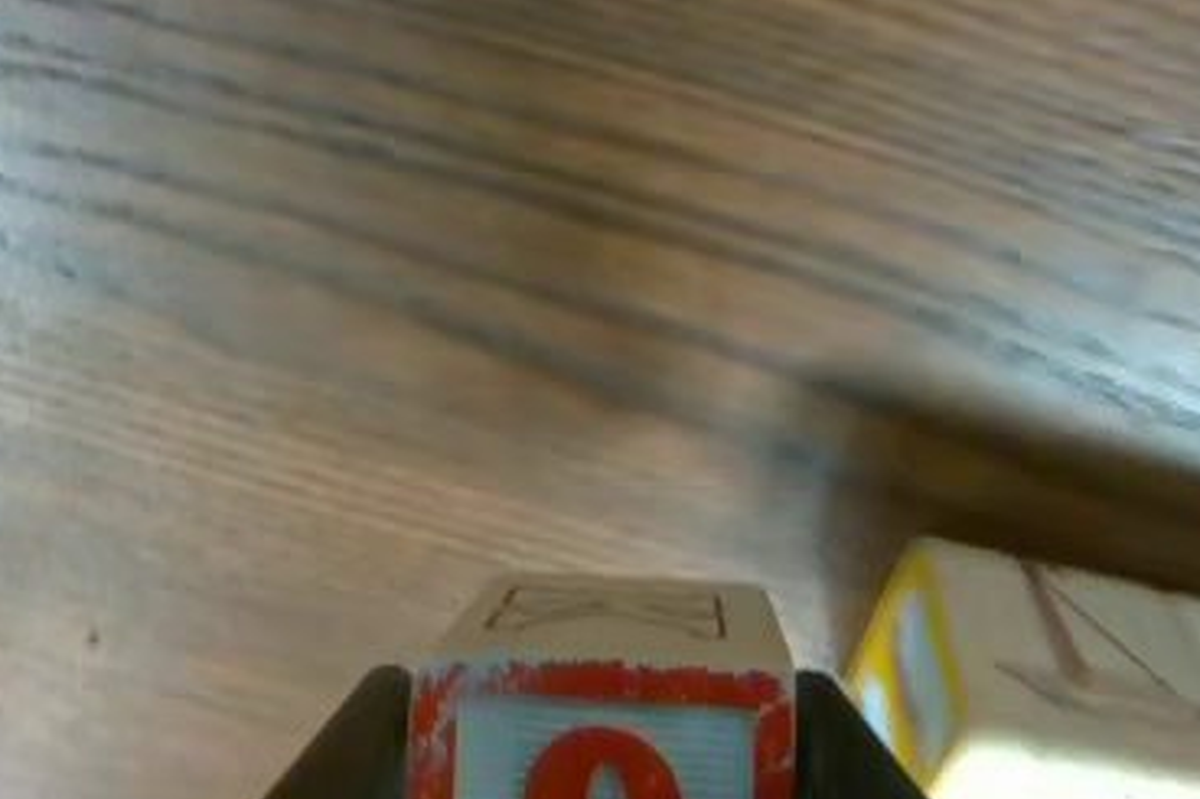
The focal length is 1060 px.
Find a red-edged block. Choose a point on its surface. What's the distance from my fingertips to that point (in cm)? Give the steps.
Where the fingertips would meet: pixel (591, 728), depth ≈ 9.5 cm
Red-edged block: pixel (598, 722), depth ≈ 7.5 cm
Forward = object depth - fingertip depth = 7.5 - 9.5 = -2.0 cm
Right of the fingertips ≈ 0.0 cm
Down from the fingertips ≈ -0.8 cm
Straight-line distance = sqrt(forward^2 + right^2 + down^2) = sqrt((-2.0)^2 + 0.0^2 + (-0.8)^2) = 2.2 cm
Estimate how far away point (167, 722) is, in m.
0.157
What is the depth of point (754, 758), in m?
0.076
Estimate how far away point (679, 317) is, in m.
0.115
